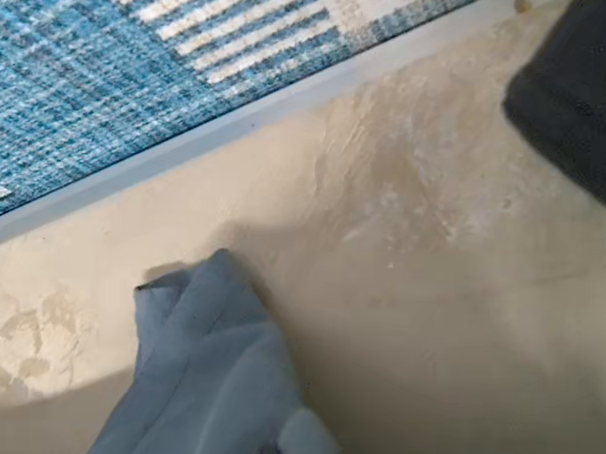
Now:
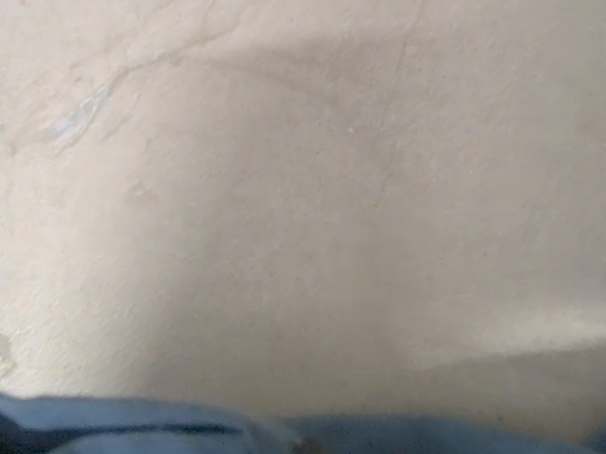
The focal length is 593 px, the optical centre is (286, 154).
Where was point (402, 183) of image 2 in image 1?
out of view
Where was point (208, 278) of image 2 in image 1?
out of view
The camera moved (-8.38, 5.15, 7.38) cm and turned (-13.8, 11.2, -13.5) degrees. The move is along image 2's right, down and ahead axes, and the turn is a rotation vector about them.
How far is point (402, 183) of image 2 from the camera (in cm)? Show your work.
Same point in image 1: out of view, so can't triangulate
Estimated depth ≈ 16.0 cm
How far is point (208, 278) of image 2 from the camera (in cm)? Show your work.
Same point in image 1: out of view, so can't triangulate
Estimated depth ≈ 16.5 cm
